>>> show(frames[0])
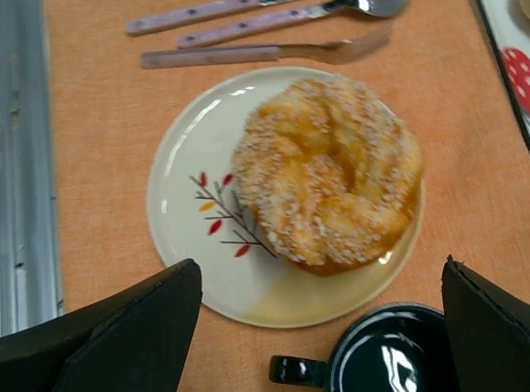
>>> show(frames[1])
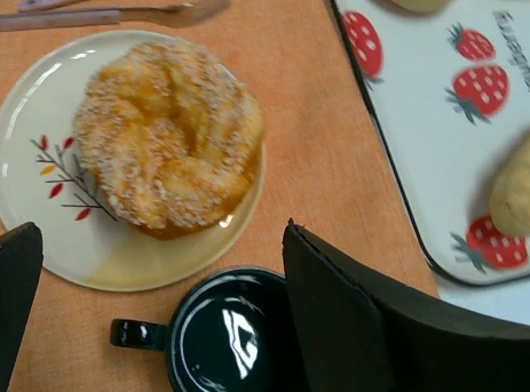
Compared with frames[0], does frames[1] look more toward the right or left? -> Right
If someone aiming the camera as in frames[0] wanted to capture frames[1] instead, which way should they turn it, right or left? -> Right
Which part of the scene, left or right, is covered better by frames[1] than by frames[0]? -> Right
